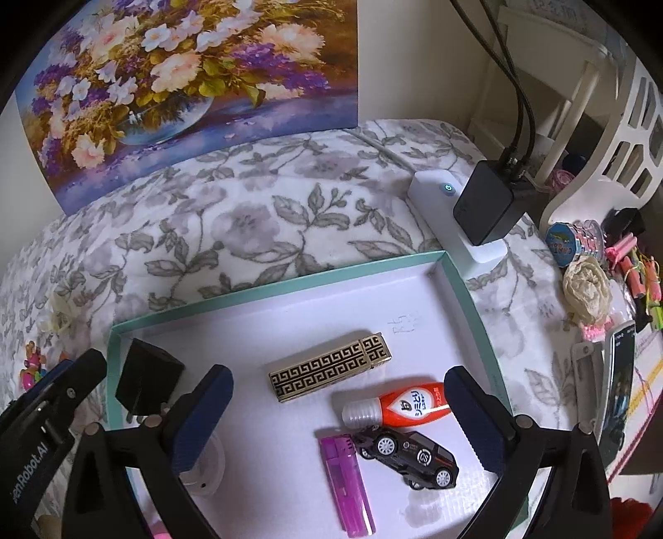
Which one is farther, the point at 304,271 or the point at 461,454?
the point at 304,271

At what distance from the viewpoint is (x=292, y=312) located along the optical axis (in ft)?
0.630

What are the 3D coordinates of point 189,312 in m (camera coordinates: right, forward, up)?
(-0.112, 0.171, -0.016)

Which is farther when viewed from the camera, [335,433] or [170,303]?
[170,303]

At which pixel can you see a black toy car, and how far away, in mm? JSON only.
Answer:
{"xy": [410, 456], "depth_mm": 121}

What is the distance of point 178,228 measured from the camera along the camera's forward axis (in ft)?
0.772

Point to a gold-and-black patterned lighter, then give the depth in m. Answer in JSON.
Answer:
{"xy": [332, 373], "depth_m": 0.159}

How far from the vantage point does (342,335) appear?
0.185m

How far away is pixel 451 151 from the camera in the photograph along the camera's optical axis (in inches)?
12.01

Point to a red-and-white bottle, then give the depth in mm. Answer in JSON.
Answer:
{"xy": [398, 406], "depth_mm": 143}

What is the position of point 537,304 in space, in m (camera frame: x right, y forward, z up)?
(0.203, 0.198, -0.012)

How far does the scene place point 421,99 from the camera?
1.105ft

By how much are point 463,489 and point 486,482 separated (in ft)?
0.070

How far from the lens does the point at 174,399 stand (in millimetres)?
158

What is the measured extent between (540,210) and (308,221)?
0.346 m

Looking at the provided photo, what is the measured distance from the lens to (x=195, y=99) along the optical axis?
0.231m

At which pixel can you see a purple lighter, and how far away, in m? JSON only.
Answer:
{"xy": [346, 481], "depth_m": 0.131}

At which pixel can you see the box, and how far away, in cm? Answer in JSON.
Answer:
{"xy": [290, 285], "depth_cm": 17.8}

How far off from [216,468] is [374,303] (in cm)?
17.7

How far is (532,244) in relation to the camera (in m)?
0.232

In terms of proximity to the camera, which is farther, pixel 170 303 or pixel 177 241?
pixel 177 241

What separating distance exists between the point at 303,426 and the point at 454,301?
0.481 ft
